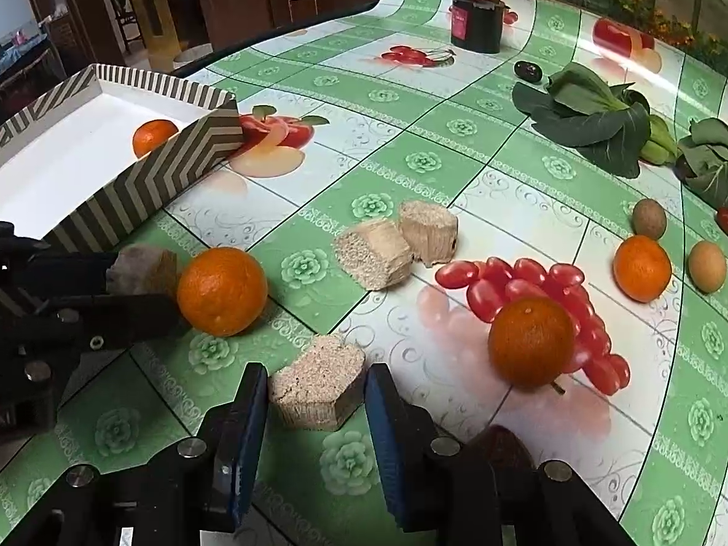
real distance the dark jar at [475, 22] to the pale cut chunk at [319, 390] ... 38.5 cm.
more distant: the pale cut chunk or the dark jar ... The dark jar.
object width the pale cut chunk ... 3.3 cm.
